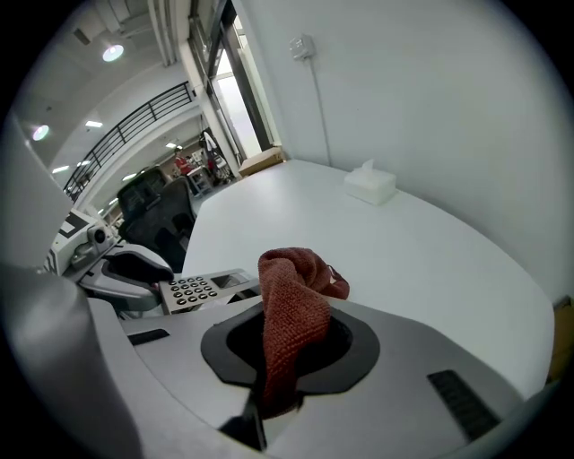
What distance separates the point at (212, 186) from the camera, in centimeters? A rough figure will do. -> 359 centimeters
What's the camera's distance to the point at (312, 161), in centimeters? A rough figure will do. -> 67 centimeters
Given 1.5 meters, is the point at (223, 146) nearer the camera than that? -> nope
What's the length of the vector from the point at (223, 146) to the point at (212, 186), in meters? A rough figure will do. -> 1.21 meters
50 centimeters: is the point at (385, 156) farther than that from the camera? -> nope
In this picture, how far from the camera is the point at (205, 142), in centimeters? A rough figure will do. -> 290 centimeters
